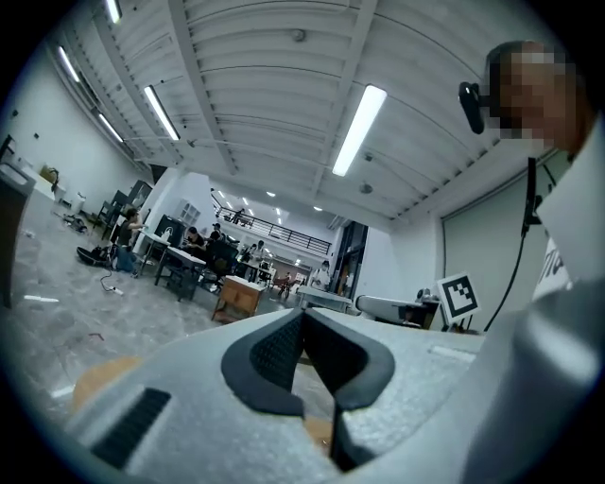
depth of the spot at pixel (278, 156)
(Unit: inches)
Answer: 87.8 inches
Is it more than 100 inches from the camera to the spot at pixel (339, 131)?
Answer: No
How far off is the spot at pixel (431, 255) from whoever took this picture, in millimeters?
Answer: 1741 millimeters
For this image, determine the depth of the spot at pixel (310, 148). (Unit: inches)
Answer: 78.4 inches
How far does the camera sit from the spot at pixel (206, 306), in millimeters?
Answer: 2213 millimeters
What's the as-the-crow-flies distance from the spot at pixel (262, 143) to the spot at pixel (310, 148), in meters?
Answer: 0.845 meters
